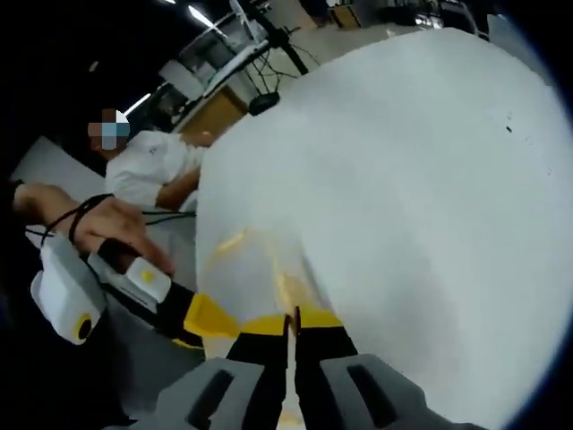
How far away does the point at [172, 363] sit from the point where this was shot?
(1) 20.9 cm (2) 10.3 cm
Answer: 1
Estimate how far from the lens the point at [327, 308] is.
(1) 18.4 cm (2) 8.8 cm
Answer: 1
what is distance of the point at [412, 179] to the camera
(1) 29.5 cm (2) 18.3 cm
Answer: 2
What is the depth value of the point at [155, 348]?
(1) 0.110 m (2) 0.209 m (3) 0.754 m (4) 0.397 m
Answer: 2
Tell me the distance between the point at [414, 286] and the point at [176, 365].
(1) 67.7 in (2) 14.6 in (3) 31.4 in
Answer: 2
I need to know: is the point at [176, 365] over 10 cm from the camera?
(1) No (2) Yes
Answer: 2
